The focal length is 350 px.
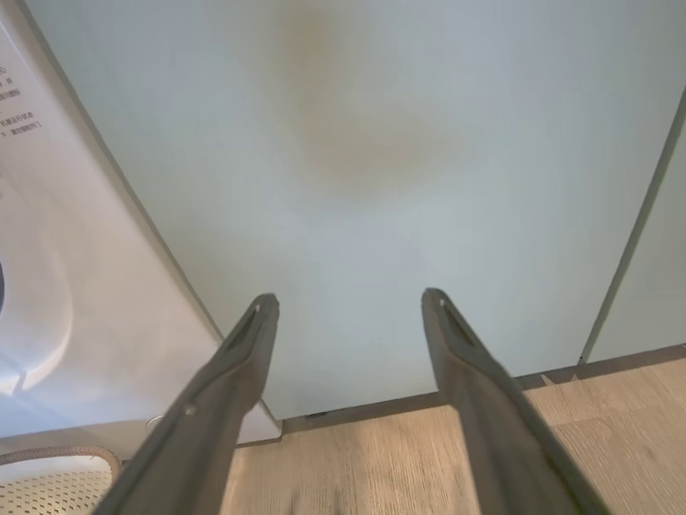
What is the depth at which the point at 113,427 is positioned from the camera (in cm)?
44.2

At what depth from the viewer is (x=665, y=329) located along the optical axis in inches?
16.49

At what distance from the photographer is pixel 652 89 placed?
0.772ft

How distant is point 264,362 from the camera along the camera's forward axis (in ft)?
0.299

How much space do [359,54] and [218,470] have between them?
0.218 meters

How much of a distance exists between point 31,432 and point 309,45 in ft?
1.893

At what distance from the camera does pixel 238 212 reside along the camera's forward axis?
0.870ft

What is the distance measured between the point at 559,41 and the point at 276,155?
19.7cm

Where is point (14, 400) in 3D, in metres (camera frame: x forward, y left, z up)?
(0.395, 0.385, -0.167)

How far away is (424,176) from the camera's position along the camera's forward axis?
0.858 feet

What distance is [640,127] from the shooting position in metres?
0.253

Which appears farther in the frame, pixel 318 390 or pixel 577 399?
pixel 577 399

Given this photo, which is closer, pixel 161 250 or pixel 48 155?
pixel 48 155

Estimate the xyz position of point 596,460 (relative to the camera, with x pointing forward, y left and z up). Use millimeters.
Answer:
(432, -328, -263)

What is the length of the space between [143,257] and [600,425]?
1.966 ft

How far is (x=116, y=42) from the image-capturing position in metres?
0.191
